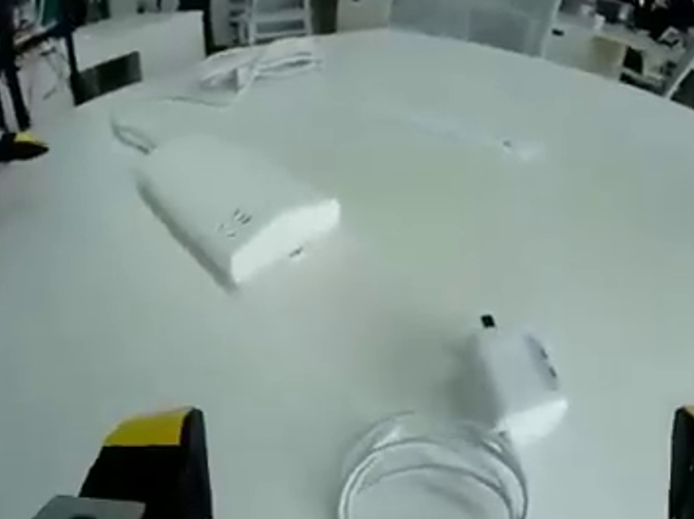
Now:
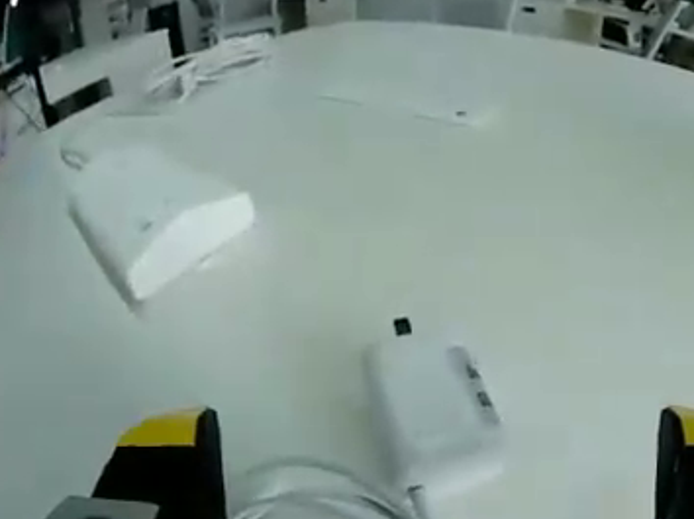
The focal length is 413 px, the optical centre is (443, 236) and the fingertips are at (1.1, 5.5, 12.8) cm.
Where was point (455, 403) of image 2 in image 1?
[531, 375]
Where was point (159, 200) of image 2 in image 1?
[253, 197]
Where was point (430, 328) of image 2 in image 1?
[507, 322]
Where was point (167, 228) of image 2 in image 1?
[270, 224]
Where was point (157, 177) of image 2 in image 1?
[243, 173]
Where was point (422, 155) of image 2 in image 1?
[479, 180]
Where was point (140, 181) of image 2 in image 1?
[225, 175]
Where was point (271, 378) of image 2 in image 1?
[372, 355]
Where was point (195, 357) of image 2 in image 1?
[295, 338]
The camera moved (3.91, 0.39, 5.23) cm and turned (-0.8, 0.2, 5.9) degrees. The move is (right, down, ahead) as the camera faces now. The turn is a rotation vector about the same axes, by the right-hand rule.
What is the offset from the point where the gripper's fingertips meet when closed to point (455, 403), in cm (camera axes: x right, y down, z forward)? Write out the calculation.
Match in image 1: (531, 375)
Lens distortion: too large to triangulate
Depth by eye ≈ 11.1 cm
Right of the camera ≈ 0.3 cm
Down from the camera ≈ 4.8 cm
Offset = (right, down, depth) - fingertips = (0.3, 4.8, 11.1) - (1.1, 5.5, 12.8) = (-0.8, -0.7, -1.7) cm
Between the fingers? yes
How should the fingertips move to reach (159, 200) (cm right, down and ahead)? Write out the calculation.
Match in image 1: (253, 197)
Lens distortion: too large to triangulate
Depth by eye ≈ 21.2 cm
Right of the camera ≈ -17.6 cm
Down from the camera ≈ -2.2 cm
Offset = (right, down, depth) - fingertips = (-17.6, -2.2, 21.2) - (1.1, 5.5, 12.8) = (-18.7, -7.7, 8.4) cm
Between the fingers? no
